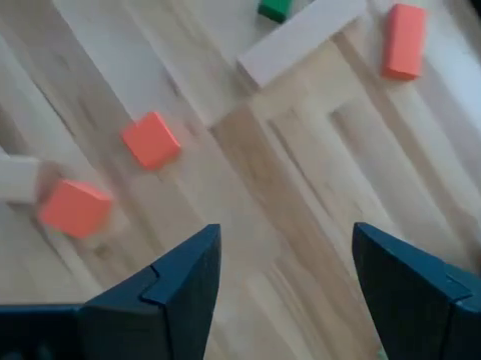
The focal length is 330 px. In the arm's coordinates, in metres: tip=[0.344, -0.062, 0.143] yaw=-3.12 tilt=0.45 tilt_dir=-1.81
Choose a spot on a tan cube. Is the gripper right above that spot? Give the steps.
Tan cube: at (20, 178)
Spot straight below the gripper: (249, 218)
Offset right in the image: about -0.153 m
Offset up in the image: about 0.026 m
Image right, in the arm's axes = (cos(yaw), sin(yaw)) = (cos(-3.12), sin(-3.12)) = (-1.000, -0.022)
Image up, in the arm's axes = (-sin(yaw), cos(yaw)) = (0.022, -1.000)
Move = offset right * image right + offset up * image up = -0.153 * (-1.000, -0.022) + 0.026 * (0.022, -1.000) = (0.154, -0.023) m
New position = tip + move = (0.344, -0.062) + (0.154, -0.023) = (0.498, -0.085) m
Distance to move = sqrt(0.154^2 + (-0.023)^2) = 0.156 m
Lined up (within 0.02 m)? 0.156 >= 0.02, so no
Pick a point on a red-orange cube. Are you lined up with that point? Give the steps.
Red-orange cube: at (147, 136)
Spot straight below the gripper: (249, 218)
Offset right in the image: about -0.075 m
Offset up in the image: about 0.058 m
Image right, in the arm's axes = (cos(yaw), sin(yaw)) = (cos(-3.12), sin(-3.12)) = (-1.000, -0.022)
Image up, in the arm's axes = (-sin(yaw), cos(yaw)) = (0.022, -1.000)
Move = offset right * image right + offset up * image up = -0.075 * (-1.000, -0.022) + 0.058 * (0.022, -1.000) = (0.076, -0.056) m
New position = tip + move = (0.344, -0.062) + (0.076, -0.056) = (0.420, -0.118) m
Distance to move = sqrt(0.076^2 + (-0.056)^2) = 0.094 m
Lined up (within 0.02 m)? 0.094 >= 0.02, so no
